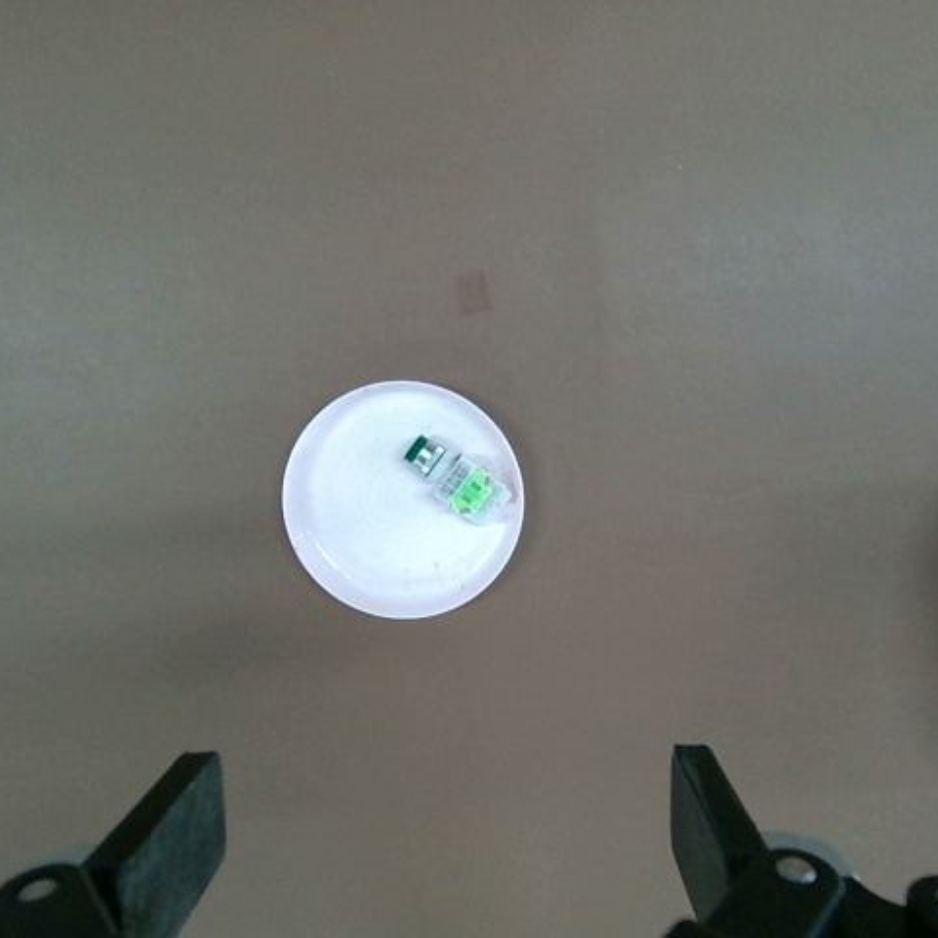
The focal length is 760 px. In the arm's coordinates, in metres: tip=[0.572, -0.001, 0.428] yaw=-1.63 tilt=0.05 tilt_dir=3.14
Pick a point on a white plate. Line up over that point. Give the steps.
White plate: pixel (374, 538)
Spot straight below the gripper: (485, 484)
Gap right in the picture ≈ -0.088 m
Gap up in the picture ≈ -0.044 m
Picture right, in the arm's axes = (cos(yaw), sin(yaw)) = (cos(-1.63), sin(-1.63)) = (-0.059, -0.998)
Picture up, in the arm's axes = (-sin(yaw), cos(yaw)) = (0.998, -0.059)
Move = gap right × picture right + gap up × picture up = -0.088 × (-0.059, -0.998) + (-0.044) × (0.998, -0.059) = (-0.039, 0.090) m
Target = tip + move = (0.572, -0.001) + (-0.039, 0.090) = (0.533, 0.089) m
Distance to move = √((-0.039)² + 0.090²) = 0.098 m
Lined up before moving (within 0.02 m)? 0.098 ≥ 0.02, so no
